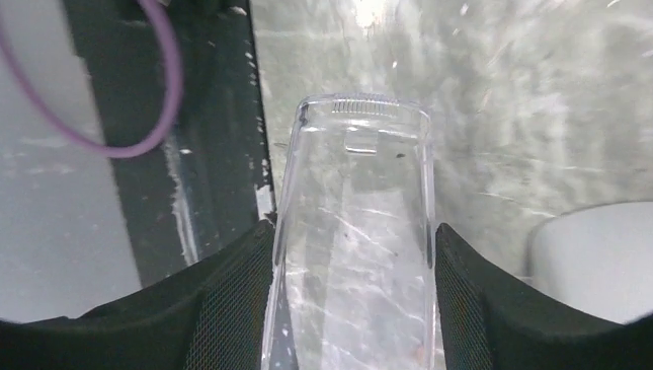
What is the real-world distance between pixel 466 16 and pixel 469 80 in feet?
0.10

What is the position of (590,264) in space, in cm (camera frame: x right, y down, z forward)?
(14.7, 4.4, 23.0)

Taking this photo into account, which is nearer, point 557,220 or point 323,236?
point 323,236

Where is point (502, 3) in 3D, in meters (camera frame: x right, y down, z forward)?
(0.086, -0.089, 0.205)

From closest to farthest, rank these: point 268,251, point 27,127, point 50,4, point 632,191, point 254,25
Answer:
point 268,251 → point 632,191 → point 254,25 → point 50,4 → point 27,127

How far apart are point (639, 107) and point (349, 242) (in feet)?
0.53

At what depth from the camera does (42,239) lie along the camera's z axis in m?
0.36

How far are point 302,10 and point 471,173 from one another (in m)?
0.13

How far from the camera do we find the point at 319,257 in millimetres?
162

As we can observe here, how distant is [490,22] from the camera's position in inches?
8.24

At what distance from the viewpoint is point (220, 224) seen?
0.998 feet

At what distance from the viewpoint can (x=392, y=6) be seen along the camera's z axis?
0.22 m

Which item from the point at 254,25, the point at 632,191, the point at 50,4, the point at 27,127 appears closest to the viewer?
the point at 632,191

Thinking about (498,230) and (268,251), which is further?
(498,230)

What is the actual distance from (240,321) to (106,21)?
24.1 cm

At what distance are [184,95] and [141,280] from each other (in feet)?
0.49

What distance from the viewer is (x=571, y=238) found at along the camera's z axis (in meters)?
0.23

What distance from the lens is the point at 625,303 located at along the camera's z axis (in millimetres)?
160

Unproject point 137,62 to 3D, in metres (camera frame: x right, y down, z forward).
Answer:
(-0.116, -0.076, 0.281)

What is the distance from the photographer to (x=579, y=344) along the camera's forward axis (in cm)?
4.2

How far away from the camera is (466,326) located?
0.305 ft

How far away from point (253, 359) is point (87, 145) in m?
0.25
